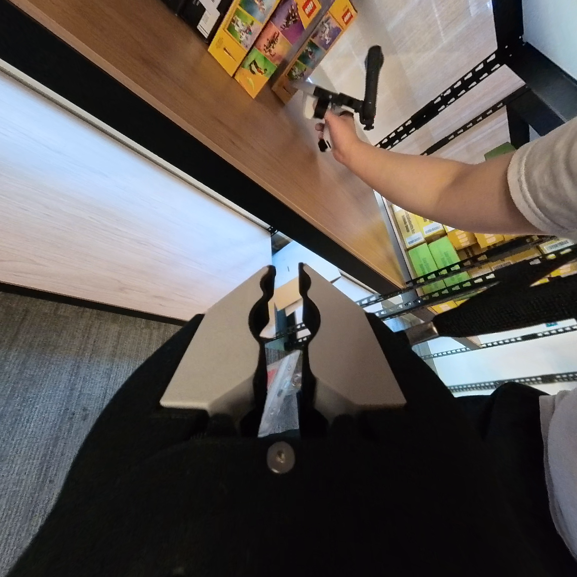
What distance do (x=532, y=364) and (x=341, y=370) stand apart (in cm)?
302.7

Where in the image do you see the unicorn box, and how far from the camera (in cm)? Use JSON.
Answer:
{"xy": [312, 53], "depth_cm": 42.1}

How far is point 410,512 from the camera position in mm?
43

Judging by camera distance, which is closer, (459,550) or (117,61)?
(459,550)

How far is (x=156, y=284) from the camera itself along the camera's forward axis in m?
0.76

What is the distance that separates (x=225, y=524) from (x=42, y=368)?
80.8 cm

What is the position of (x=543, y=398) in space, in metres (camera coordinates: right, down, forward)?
(0.278, 0.119, 0.264)

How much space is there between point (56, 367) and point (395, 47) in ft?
4.39

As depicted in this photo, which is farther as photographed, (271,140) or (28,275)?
(28,275)

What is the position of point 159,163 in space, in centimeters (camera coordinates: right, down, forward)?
(-49.9, -48.5, 93.7)

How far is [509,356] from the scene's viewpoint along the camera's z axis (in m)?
2.24

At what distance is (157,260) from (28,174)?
1.168 feet

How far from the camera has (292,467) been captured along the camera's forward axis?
0.05 meters

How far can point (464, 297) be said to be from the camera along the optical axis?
0.80m

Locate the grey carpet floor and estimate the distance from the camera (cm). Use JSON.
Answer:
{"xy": [62, 374], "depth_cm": 60.3}

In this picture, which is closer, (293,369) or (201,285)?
(201,285)

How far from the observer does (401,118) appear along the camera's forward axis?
3.072 feet

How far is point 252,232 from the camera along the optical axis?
122.1 centimetres

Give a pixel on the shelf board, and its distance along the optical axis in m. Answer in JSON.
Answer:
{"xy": [218, 118], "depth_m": 0.329}

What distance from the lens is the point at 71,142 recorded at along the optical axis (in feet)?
2.39
